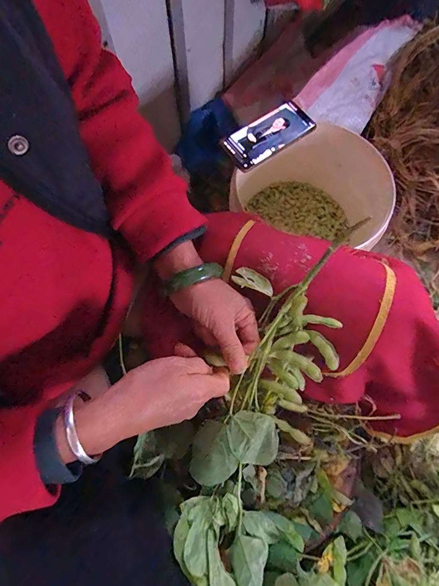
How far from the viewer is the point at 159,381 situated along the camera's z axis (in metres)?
0.279

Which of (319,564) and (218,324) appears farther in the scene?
(319,564)

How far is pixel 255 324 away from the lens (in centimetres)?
35.5

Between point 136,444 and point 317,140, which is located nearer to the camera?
point 136,444

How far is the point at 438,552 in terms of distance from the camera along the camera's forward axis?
1.321ft

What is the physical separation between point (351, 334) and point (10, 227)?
0.304 m

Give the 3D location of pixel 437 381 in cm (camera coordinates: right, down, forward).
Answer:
(23.9, 9.6, 36.9)

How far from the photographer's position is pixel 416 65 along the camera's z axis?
2.968 ft

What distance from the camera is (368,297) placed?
334 mm

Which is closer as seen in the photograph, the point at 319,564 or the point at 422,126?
the point at 319,564

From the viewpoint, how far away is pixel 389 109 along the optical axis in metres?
0.884

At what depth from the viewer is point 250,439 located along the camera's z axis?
351 mm

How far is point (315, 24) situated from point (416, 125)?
1.298ft

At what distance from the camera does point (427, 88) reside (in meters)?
0.900

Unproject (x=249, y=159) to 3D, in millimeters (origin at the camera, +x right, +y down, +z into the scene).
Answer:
(49, -218, 553)

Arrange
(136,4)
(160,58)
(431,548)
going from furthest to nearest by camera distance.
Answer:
(160,58), (136,4), (431,548)

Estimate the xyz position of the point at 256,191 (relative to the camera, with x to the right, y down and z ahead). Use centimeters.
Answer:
(8.1, -22.5, 74.6)

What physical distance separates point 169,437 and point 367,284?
0.284m

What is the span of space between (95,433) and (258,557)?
234 millimetres

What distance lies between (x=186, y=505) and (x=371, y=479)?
0.310 m

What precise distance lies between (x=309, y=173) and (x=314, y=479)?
56.5cm

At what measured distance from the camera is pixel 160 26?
0.598 m

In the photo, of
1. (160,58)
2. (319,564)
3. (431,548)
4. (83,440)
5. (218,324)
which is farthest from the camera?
(160,58)
